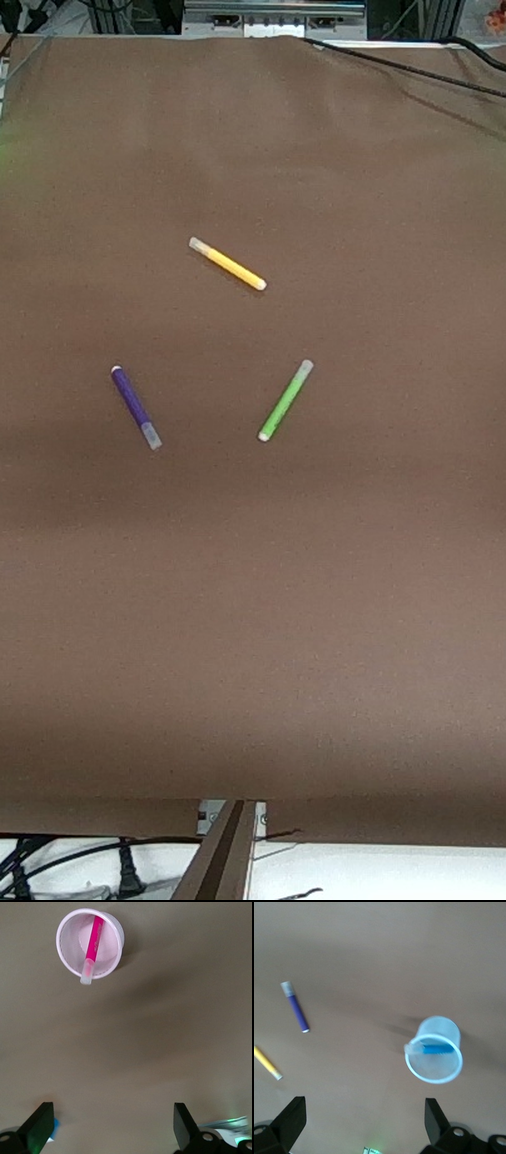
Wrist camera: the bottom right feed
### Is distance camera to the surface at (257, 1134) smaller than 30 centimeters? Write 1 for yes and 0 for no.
1

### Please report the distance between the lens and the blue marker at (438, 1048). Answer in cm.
36.4

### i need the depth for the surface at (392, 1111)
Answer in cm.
53.2

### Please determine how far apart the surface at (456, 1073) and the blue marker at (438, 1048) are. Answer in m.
0.056

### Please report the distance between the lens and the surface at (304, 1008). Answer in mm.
507

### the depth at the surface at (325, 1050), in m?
0.537

